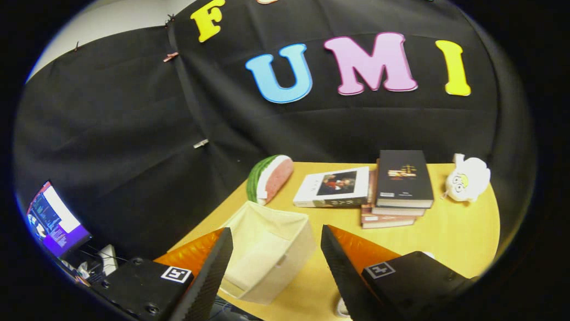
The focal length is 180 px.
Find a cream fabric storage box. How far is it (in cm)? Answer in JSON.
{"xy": [269, 251], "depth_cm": 47.2}
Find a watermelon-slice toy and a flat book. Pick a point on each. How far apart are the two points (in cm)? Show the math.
Watermelon-slice toy: pixel (269, 178), depth: about 70.0 cm
Flat book: pixel (332, 187), depth: about 59.9 cm
Difference across the image: about 22.2 cm
Depth difference = 70.0 - 59.9 = 10.1 cm
Straight-line distance = sqrt(difference across the image^2 + depth difference^2) = sqrt(22.2^2 + 10.1^2) = 24.4 cm
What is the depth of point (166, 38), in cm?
89.5
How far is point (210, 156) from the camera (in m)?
1.208
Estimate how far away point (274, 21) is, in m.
0.632
